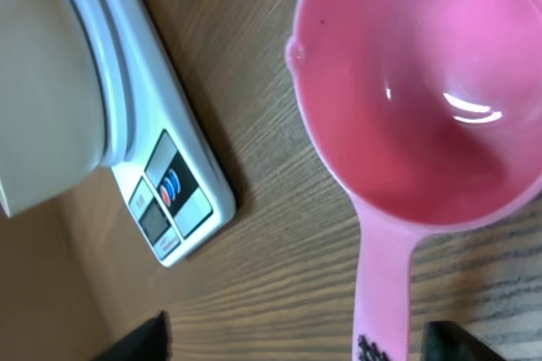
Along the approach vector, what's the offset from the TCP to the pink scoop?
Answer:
approximately 42 mm
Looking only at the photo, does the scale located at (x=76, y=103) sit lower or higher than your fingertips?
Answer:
higher
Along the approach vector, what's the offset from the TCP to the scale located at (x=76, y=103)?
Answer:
approximately 160 mm
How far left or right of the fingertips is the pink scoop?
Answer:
39 mm right
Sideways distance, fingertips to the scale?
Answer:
129 mm left
